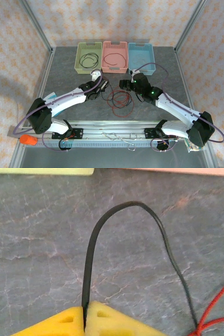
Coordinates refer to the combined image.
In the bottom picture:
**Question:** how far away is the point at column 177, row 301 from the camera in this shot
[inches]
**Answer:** Roughly 9.3 in.

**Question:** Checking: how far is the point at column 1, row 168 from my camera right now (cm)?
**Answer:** Roughly 24.0 cm.

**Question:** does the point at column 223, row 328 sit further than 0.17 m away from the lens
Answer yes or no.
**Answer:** Yes.

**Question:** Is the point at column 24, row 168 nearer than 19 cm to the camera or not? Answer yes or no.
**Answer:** No.

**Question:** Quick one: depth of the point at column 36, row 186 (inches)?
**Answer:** Roughly 10.0 in.

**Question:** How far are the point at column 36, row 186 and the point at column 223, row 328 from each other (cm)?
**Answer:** Roughly 24.6 cm.

